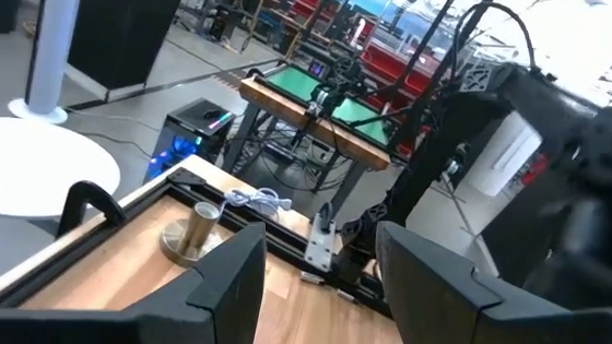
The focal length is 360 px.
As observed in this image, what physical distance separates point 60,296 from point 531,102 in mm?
579

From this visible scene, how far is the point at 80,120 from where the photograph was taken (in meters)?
2.394

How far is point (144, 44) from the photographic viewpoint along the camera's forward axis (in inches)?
113.35

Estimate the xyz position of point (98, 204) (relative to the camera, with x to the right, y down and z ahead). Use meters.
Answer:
(-0.303, 0.048, 0.503)

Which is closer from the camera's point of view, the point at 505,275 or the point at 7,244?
the point at 7,244

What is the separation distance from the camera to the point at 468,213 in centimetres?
436.1

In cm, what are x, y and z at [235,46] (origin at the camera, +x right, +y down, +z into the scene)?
(-117.1, -207.3, 582.8)

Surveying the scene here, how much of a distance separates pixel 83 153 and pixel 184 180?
18.77 inches

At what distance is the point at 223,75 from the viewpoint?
4.834 metres

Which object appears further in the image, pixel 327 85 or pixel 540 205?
pixel 540 205

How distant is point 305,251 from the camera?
67.9 cm

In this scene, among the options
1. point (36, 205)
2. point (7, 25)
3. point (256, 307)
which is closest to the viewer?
point (256, 307)

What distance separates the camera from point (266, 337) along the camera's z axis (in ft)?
1.606

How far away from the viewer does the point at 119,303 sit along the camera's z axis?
426 millimetres

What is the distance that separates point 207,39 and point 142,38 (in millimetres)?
3136

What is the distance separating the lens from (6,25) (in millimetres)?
2816

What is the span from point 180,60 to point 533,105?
473.5cm

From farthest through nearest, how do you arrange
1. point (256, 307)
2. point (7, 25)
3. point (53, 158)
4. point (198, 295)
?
point (7, 25)
point (53, 158)
point (256, 307)
point (198, 295)

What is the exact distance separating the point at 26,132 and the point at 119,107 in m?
2.082

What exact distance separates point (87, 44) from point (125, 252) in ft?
9.402

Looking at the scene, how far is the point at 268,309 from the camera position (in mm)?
534

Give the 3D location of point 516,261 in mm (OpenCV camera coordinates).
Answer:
(1847, 790, 3141)

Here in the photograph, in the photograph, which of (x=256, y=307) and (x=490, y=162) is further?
(x=490, y=162)
